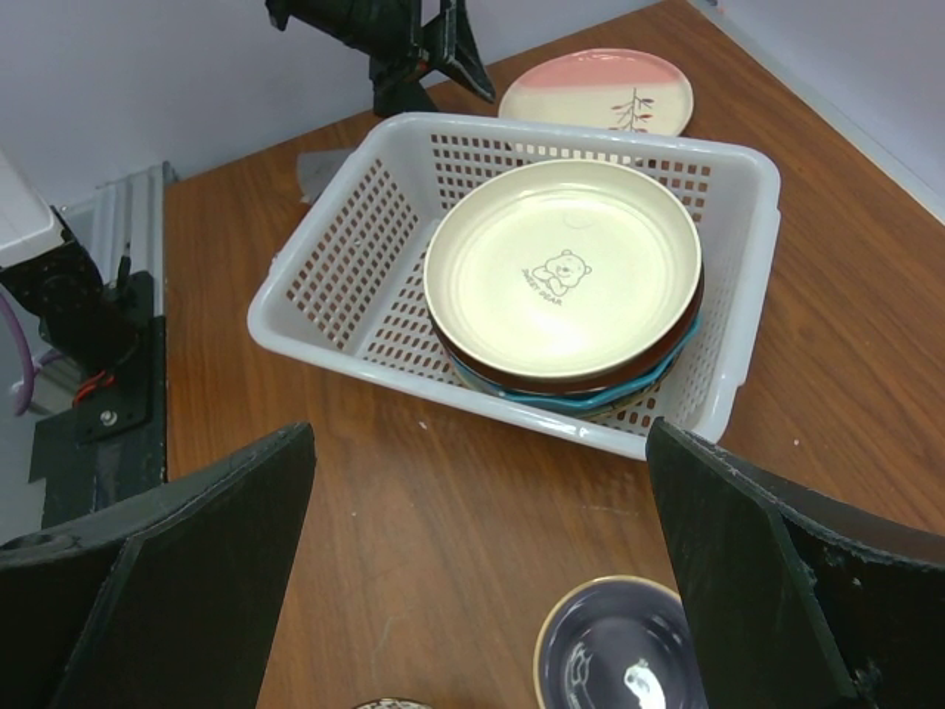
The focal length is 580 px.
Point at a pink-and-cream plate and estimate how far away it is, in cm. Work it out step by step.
Location: (617, 89)
Opposite edges: (518, 79), (693, 97)
Apparent size = sqrt((693 - 518)^2 + (97 - 79)^2) = 176 px
Real size ≈ 19.9 cm
Distance from the camera = focal length * real size / apparent size = 580 * 19.9 / 176 = 65.6 cm
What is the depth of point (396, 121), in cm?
52.6
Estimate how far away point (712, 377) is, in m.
0.354
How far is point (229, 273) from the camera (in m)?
0.620
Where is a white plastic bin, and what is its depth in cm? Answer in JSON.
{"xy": [340, 306], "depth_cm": 50.7}
